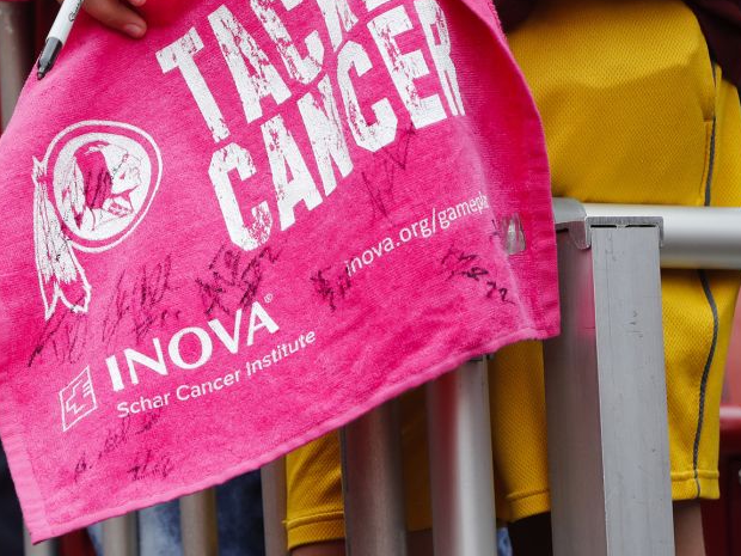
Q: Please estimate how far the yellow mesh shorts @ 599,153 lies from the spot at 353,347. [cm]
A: 25.0
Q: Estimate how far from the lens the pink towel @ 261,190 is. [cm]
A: 158.9
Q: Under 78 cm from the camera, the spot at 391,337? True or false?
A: false
